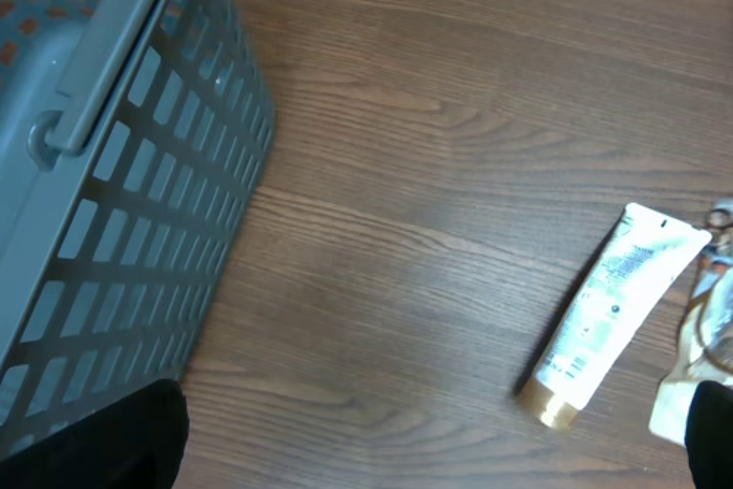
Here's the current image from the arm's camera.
For a straight-on approach to the grey plastic lattice basket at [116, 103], shift the end effector 5.0 inches left and 1.5 inches up.
The gap from the gripper tips to the tube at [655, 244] is around 14.6 inches.
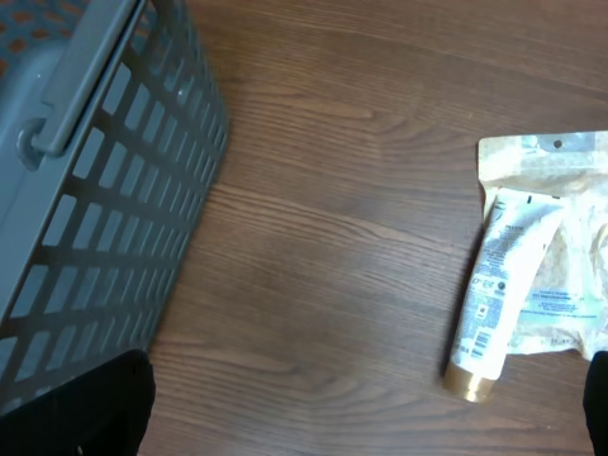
For a straight-on approach to the grey plastic lattice basket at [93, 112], shift the end effector 5.0 inches left and 1.5 inches up.
